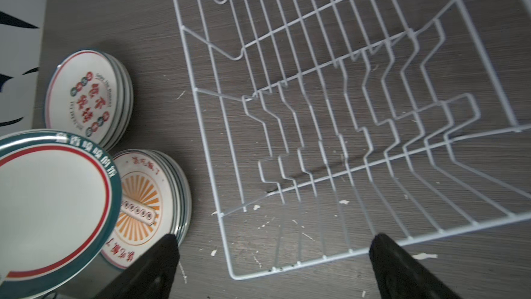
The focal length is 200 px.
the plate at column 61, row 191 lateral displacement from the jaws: left: 284 mm
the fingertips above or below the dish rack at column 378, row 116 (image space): below
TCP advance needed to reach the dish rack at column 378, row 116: 208 mm
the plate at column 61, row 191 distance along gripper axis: 136 mm
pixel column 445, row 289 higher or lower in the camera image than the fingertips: lower
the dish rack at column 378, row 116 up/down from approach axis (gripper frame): down: 29 mm
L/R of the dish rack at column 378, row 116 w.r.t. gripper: right
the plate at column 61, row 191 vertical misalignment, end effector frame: down: 99 mm
